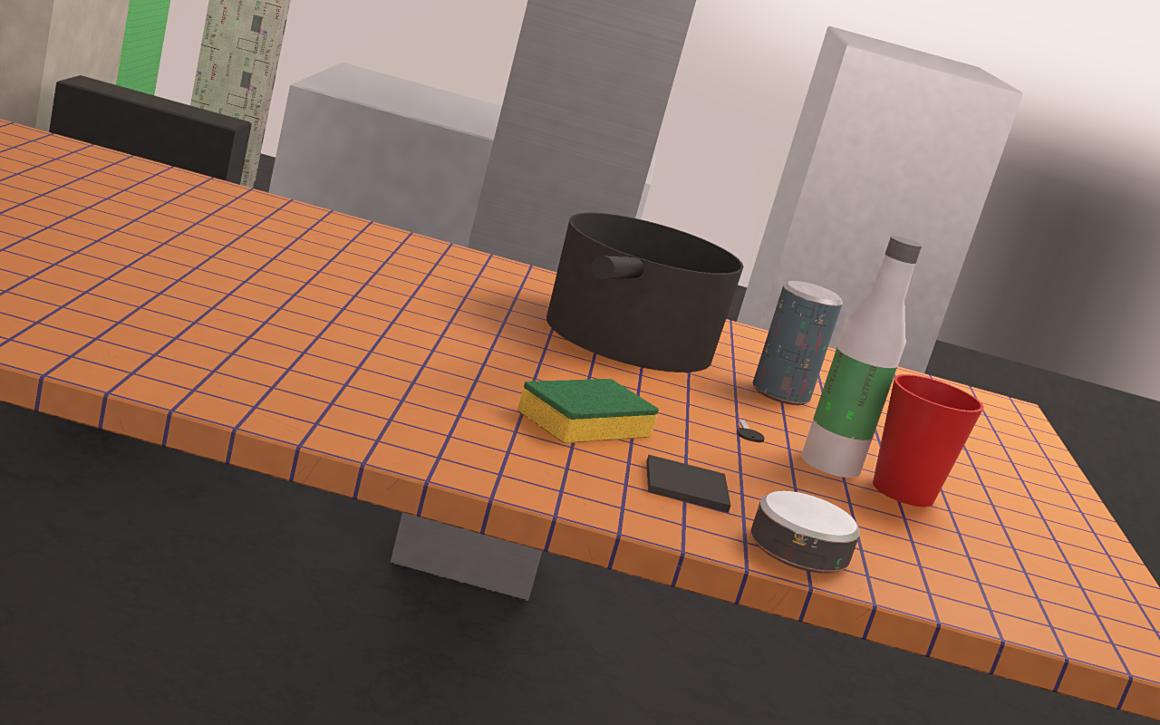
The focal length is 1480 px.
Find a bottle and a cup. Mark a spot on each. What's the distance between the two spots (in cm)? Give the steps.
Bottle: pixel (863, 369), depth ≈ 139.0 cm
Cup: pixel (923, 438), depth ≈ 137.1 cm
Gap in the image plane ≈ 8.2 cm
Depth gap = 139.0 - 137.1 = 1.9 cm
Total distance = √(gap in the image plane² + depth gap²) = √(8.2² + 1.9²) = 8.4 cm
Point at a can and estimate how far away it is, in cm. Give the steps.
Pixel: (797, 343)
Opposite edges: (778, 400), (815, 286)
Size in pixels = √((815 - 778)² + (400 - 286)²) = 120 px
Physical size ≈ 12.9 cm
Distance = focal length × physical size / size in pixels = 1480 × 12.9 / 120 = 159.1 cm
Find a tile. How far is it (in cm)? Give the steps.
Pixel: (687, 483)
Opposite edges: (647, 473), (728, 493)
Size in pixels = √((728 - 647)² + (493 - 473)²) = 83 px
Physical size ≈ 7.3 cm
Distance = focal length × physical size / size in pixels = 1480 × 7.3 / 83 = 130.2 cm
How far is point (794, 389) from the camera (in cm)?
158.8
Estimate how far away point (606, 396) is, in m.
1.373
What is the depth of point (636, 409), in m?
1.361
